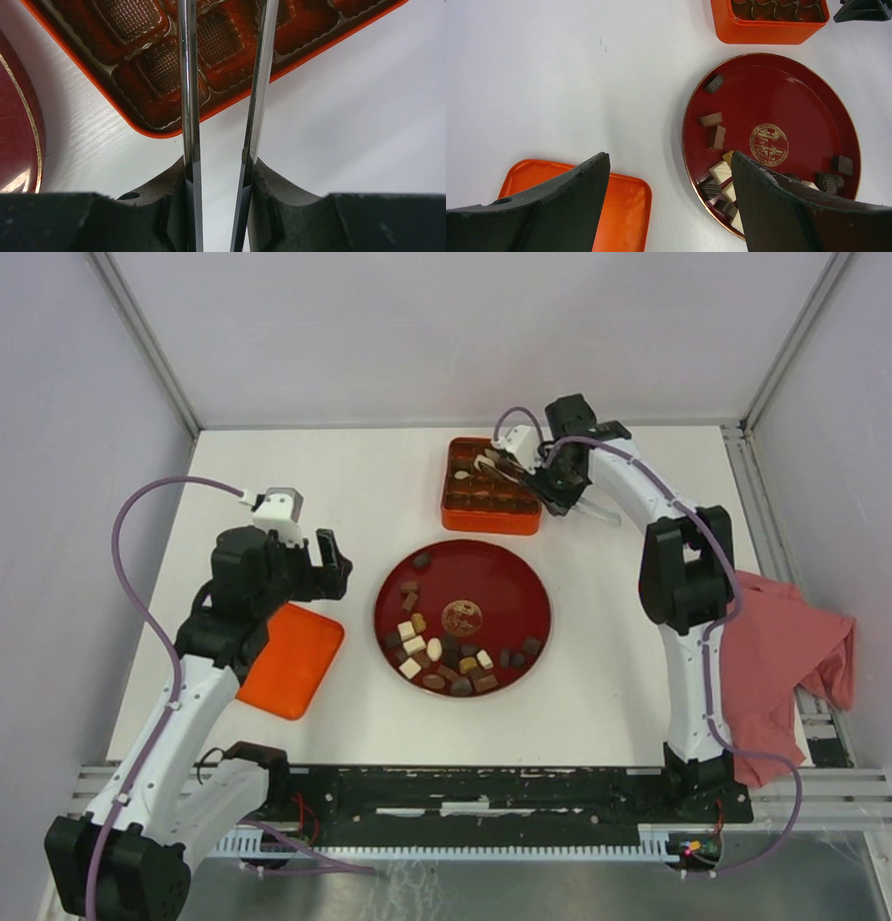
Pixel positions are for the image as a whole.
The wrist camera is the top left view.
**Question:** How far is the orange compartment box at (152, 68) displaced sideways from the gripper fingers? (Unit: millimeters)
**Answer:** left: 49 mm

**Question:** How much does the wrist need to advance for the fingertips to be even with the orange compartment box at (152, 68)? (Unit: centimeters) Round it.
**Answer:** 6 cm

